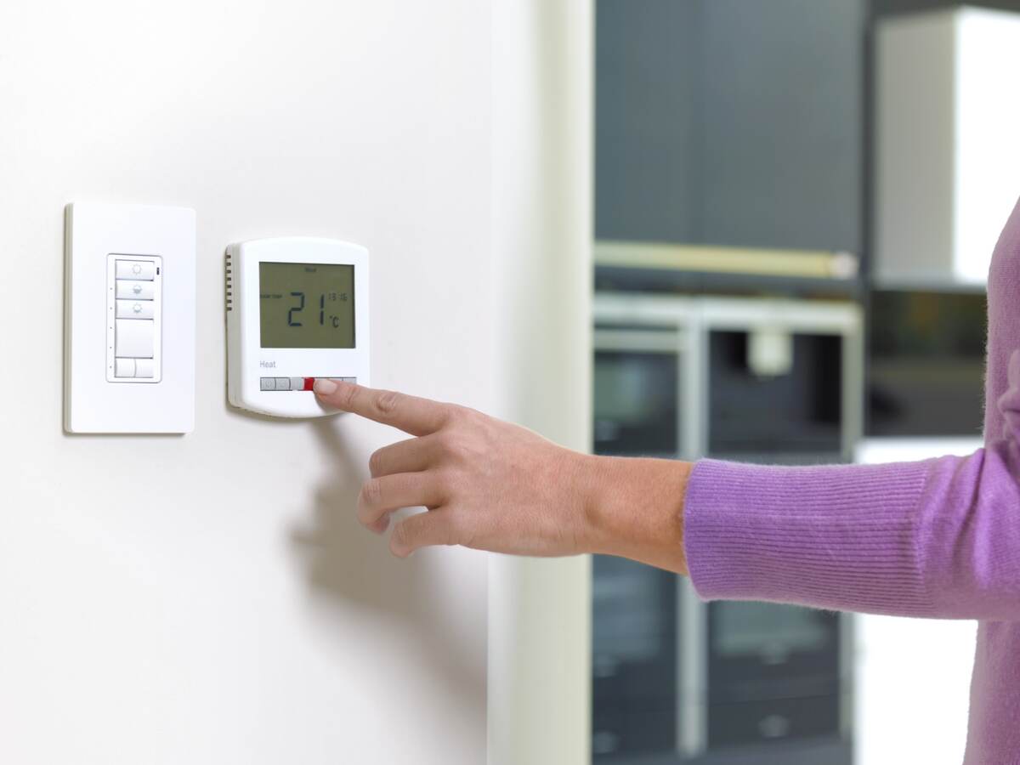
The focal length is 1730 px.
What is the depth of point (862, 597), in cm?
83.8
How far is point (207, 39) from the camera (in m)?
0.921
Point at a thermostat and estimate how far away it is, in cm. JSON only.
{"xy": [294, 322], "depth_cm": 92.1}
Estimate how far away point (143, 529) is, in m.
0.907
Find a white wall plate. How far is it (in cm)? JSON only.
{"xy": [129, 318], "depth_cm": 89.0}
